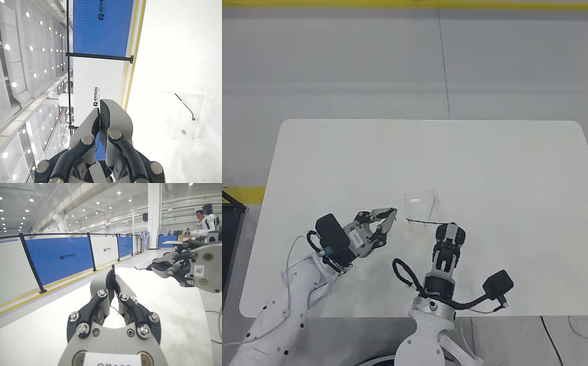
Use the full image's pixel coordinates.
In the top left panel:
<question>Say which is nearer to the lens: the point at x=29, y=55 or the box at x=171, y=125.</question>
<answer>The box at x=171, y=125.</answer>
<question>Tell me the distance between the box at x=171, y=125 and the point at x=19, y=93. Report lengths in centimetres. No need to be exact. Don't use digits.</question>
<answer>Five hundred seventy-two centimetres.</answer>
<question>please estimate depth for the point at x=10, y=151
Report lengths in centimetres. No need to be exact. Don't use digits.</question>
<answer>Three hundred thirty-four centimetres.</answer>
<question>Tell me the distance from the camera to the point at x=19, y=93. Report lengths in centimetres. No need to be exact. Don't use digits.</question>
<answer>Four hundred forty-nine centimetres.</answer>
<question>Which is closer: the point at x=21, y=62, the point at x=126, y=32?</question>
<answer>The point at x=126, y=32.</answer>
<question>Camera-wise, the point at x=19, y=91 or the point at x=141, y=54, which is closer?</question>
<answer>The point at x=141, y=54.</answer>
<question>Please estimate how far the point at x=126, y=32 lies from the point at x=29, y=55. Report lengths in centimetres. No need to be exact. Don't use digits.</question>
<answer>Five hundred thirty-nine centimetres.</answer>
